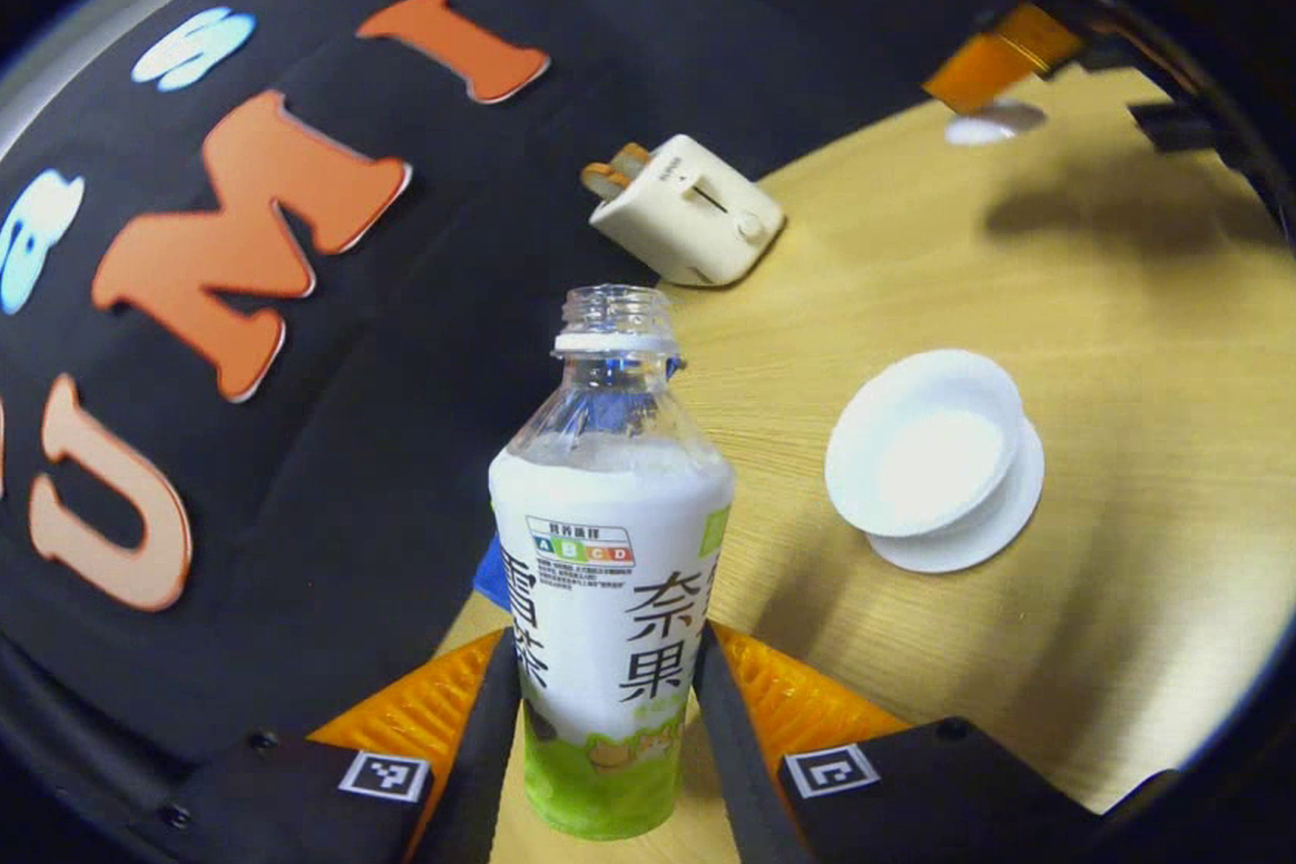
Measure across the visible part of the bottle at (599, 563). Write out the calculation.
True span: about 4.8 cm
Endpoints: (507, 574), (719, 549)
Span in the image = sqrt((719 - 507)^2 + (574 - 549)^2) = 213 px
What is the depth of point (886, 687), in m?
0.159
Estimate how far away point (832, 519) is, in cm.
25.2
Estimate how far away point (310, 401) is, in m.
0.533
